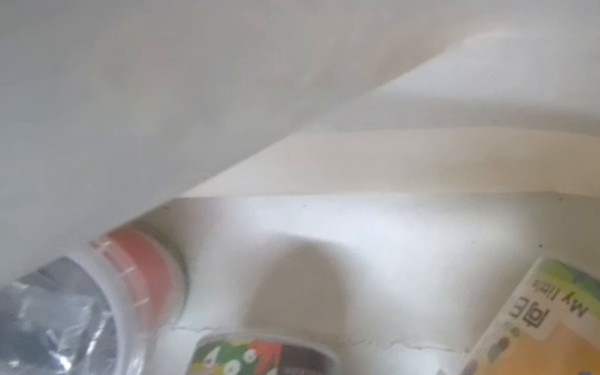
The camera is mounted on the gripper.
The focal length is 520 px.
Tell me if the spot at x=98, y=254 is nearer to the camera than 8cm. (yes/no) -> No
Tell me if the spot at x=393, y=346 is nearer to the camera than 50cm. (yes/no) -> Yes
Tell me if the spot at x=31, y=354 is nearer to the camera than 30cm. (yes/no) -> Yes
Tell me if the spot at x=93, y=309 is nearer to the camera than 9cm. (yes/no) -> No
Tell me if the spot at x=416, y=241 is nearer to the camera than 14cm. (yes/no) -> No
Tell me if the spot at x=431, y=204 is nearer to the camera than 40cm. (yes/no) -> Yes
